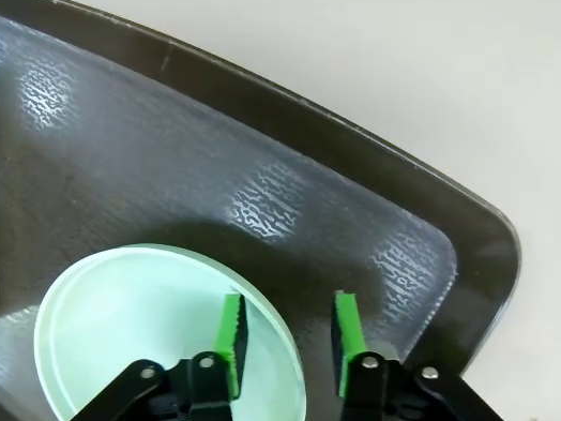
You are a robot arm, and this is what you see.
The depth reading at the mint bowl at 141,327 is 0.166 m.
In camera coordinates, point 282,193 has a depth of 0.177 m.
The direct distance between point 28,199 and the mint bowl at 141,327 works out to 0.101 m.
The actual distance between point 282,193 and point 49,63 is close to 0.149 m.
